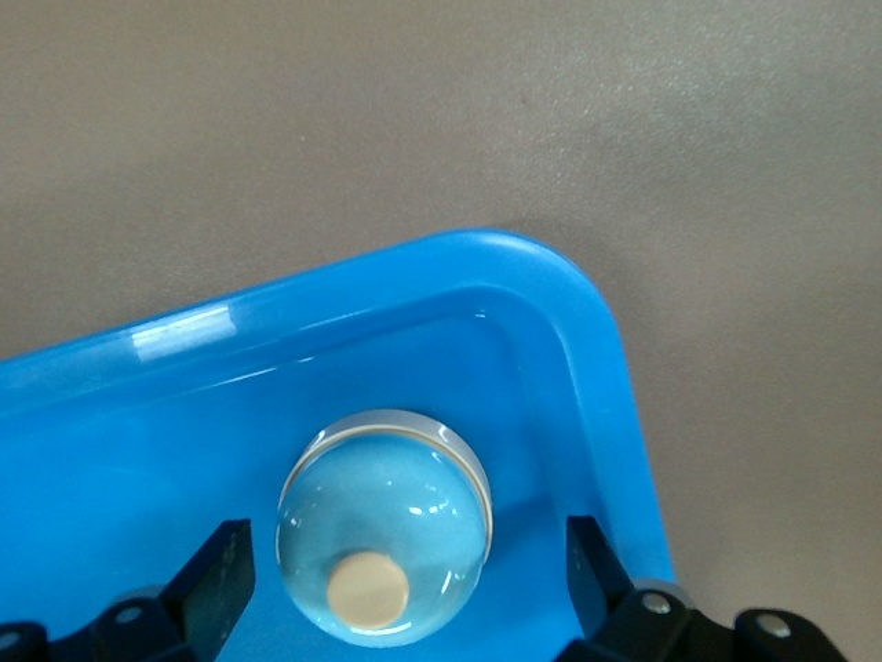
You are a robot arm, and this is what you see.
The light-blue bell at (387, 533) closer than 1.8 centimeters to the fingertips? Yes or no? No.
